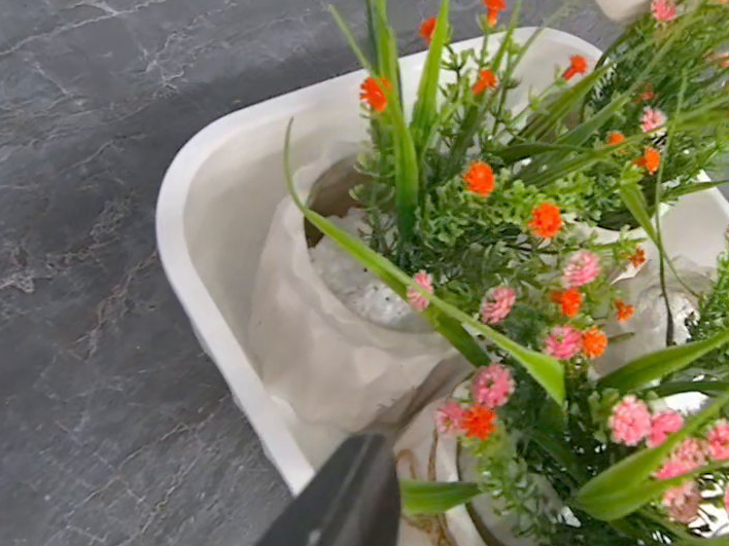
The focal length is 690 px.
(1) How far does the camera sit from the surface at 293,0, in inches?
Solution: 18 inches, roughly.
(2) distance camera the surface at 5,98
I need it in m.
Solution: 0.38 metres or so.
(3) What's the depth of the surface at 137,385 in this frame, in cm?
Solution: I'd say 32 centimetres.
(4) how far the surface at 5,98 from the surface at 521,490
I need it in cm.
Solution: roughly 31 centimetres
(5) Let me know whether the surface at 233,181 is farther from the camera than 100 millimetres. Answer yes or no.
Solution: Yes.
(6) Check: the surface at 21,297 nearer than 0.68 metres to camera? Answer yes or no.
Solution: Yes.
